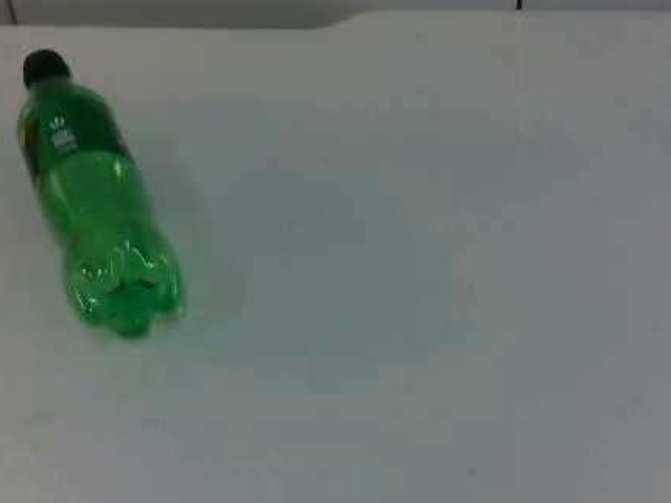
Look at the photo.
Prompt: Any idea how wide the bottle is in centimeters?
Response: 5.7 centimetres

Prompt: Compute the depth of the bottle in camera coordinates. Answer in centimeters.
Response: 50.0 centimetres

